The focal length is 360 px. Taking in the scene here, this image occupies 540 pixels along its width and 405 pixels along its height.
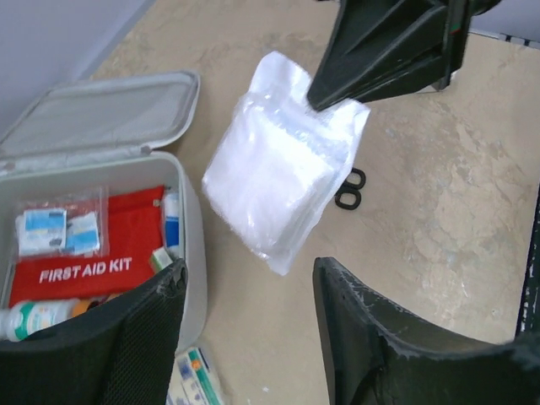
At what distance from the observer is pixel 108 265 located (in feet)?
1.426

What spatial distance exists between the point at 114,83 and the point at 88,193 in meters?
0.199

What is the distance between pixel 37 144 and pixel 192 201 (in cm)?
20.2

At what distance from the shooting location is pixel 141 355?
9.7cm

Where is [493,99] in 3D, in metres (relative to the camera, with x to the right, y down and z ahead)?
(0.335, -0.154, 0.536)

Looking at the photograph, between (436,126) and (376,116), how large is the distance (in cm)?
8.7

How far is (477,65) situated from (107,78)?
587mm

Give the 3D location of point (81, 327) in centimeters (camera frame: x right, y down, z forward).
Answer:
(-4.2, 2.8, 8.1)

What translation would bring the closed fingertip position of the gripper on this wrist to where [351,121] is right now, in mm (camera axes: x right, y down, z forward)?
(47, -68, 38)

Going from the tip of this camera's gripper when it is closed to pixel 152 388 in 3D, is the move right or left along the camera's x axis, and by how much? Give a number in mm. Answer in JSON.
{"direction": "left", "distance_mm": 29}

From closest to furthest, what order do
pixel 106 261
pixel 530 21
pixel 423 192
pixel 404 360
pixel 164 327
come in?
pixel 404 360, pixel 164 327, pixel 106 261, pixel 423 192, pixel 530 21

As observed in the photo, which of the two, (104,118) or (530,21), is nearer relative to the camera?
(104,118)

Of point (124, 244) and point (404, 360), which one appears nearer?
point (404, 360)

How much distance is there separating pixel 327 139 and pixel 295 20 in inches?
21.21

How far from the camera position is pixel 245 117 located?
0.213 metres

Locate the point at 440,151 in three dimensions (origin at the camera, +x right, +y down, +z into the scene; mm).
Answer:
(239, -71, 503)

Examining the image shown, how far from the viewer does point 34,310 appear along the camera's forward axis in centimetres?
39.2

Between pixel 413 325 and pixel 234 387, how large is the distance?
0.359 m

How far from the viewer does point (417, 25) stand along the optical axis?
184 millimetres

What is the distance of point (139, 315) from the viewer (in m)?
0.096

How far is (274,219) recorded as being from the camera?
7.70 inches

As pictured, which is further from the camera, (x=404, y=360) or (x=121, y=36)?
(x=121, y=36)

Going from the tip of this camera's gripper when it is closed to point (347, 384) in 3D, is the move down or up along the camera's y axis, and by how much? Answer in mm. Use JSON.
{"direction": "down", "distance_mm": 31}

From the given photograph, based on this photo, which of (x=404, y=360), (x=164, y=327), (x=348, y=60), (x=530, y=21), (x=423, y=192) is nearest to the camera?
(x=404, y=360)

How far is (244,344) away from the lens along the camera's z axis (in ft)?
1.342

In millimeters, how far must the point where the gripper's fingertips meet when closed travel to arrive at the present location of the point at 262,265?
305

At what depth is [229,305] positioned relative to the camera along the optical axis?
0.430 meters
